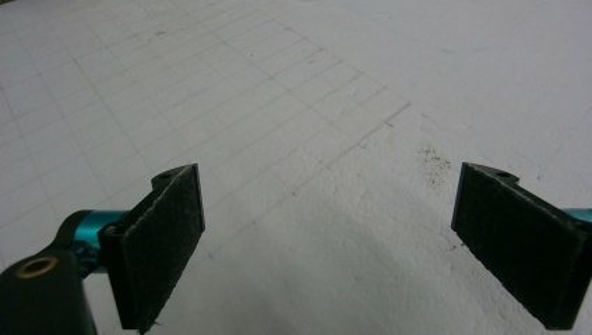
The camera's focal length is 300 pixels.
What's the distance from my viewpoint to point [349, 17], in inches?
Approximately 9.8 inches.
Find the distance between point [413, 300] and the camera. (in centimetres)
Approximately 11.9 centimetres.
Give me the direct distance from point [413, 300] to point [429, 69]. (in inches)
Approximately 6.1 inches.
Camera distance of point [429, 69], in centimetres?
Approximately 20.5 centimetres.
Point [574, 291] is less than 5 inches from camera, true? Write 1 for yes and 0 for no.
1
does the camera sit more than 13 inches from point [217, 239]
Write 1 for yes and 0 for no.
0
